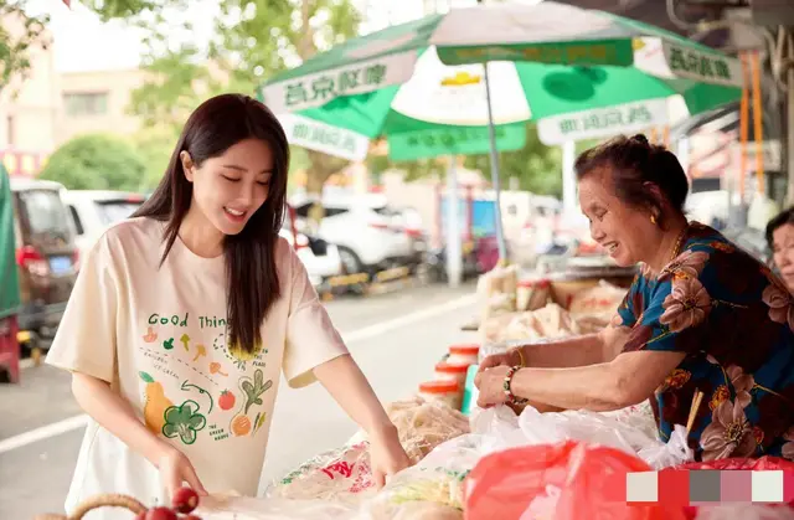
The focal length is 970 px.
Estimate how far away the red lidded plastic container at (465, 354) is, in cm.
413.3
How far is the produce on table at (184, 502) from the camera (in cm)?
146.1
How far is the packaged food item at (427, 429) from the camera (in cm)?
277.7
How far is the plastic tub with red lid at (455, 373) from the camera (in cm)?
377.2
